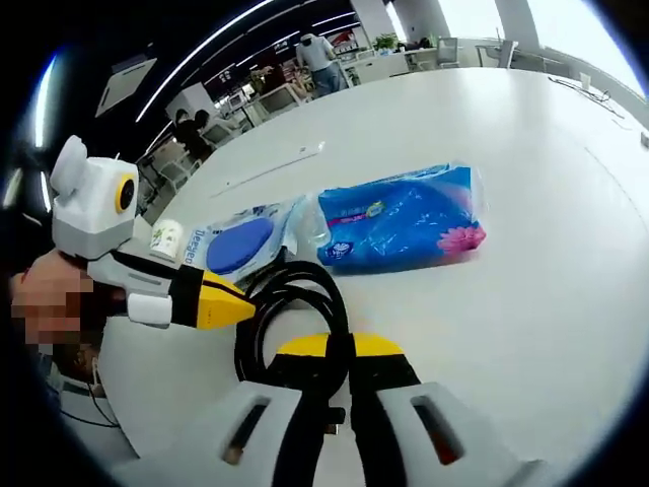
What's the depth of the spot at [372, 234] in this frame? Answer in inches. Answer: 6.2 inches
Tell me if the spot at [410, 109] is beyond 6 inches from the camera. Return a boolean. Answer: True
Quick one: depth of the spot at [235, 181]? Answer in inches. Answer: 17.0 inches
